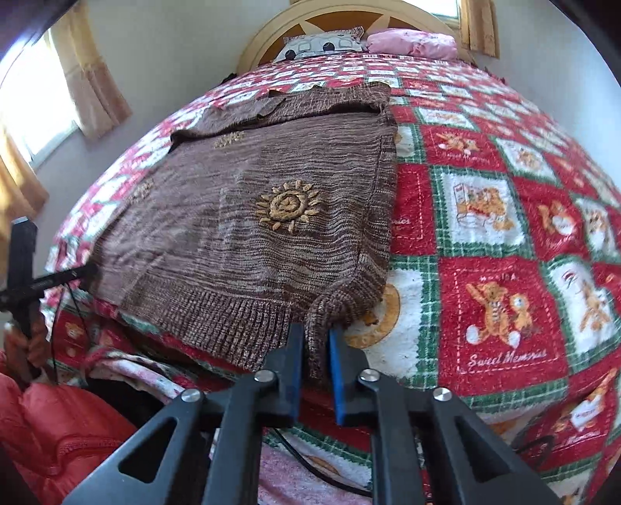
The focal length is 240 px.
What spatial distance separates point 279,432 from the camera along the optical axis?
107 millimetres

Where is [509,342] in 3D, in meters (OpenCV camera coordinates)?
(0.118, 0.045, 0.101)

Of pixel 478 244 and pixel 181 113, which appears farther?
pixel 181 113

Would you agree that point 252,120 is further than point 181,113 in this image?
No

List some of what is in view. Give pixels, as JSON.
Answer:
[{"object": "grey patterned pillow", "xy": [321, 42]}, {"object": "curved wooden headboard", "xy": [271, 35]}, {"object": "pink pillow", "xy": [411, 43]}, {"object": "red puffy jacket", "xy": [58, 427]}]

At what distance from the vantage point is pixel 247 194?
0.705 ft

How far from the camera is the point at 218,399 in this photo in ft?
0.22

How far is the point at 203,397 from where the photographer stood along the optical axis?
0.06 meters

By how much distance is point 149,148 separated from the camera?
49.2cm

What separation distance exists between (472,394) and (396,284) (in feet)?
0.27

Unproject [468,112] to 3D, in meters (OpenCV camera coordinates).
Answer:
(0.280, -0.279, 0.291)

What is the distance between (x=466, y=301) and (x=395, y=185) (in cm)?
11.1

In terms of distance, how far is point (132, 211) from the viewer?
0.28 metres

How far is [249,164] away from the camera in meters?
0.25

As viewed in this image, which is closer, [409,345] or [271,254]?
[409,345]

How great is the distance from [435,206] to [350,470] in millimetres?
190

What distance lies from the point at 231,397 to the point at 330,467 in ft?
0.25

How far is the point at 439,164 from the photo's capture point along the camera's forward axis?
0.630ft
